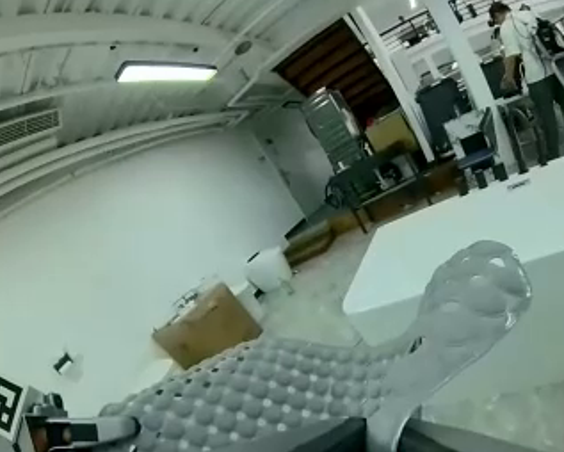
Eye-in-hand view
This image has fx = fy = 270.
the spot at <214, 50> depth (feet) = 9.5
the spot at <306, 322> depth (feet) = 7.2
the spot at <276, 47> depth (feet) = 11.3
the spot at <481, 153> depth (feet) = 6.8
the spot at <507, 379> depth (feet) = 1.9
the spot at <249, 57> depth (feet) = 11.5
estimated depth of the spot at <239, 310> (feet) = 8.5
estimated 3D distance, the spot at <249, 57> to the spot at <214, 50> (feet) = 2.4
